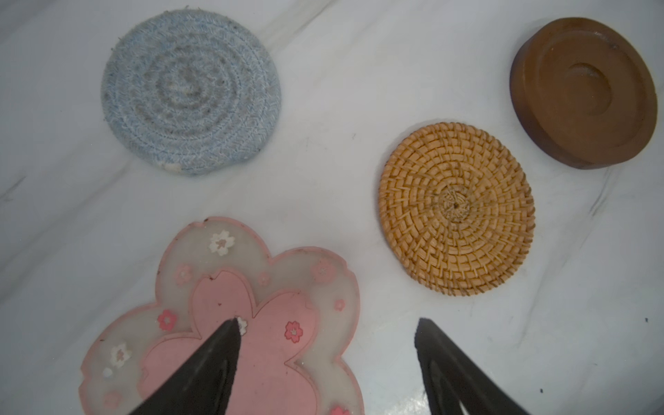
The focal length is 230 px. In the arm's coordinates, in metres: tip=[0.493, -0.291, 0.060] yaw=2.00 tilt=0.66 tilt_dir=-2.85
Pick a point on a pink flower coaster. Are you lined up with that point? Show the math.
Pink flower coaster: pixel (273, 345)
Where the gripper would land if it went straight down: (321, 307)
Error right in the picture ≈ -0.028 m
Error up in the picture ≈ -0.018 m
Picture right, in the arm's axes = (cos(yaw), sin(yaw)) = (cos(2.00), sin(2.00)) = (-0.416, 0.909)
Picture up, in the arm's axes = (-sin(yaw), cos(yaw)) = (-0.909, -0.416)
Move = error right × picture right + error up × picture up = -0.028 × (-0.416, 0.909) + (-0.018) × (-0.909, -0.416) = (0.028, -0.018) m
Goal = tip + move = (0.493, -0.291) + (0.028, -0.018) = (0.521, -0.309) m
Distance to move = √(0.028² + (-0.018)²) = 0.033 m
Lined up (within 0.02 m)? 0.033 ≥ 0.02, so no
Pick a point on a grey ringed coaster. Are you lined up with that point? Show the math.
Grey ringed coaster: pixel (190, 97)
Where the gripper would land if it went straight down: (321, 307)
Error right in the picture ≈ -0.086 m
Error up in the picture ≈ 0.122 m
Picture right, in the arm's axes = (cos(yaw), sin(yaw)) = (cos(2.00), sin(2.00)) = (-0.416, 0.909)
Picture up, in the arm's axes = (-sin(yaw), cos(yaw)) = (-0.909, -0.416)
Move = error right × picture right + error up × picture up = -0.086 × (-0.416, 0.909) + 0.122 × (-0.909, -0.416) = (-0.075, -0.129) m
Goal = tip + move = (0.493, -0.291) + (-0.075, -0.129) = (0.418, -0.420) m
Distance to move = √((-0.075)² + (-0.129)²) = 0.149 m
Lined up (within 0.02 m)? 0.149 ≥ 0.02, so no
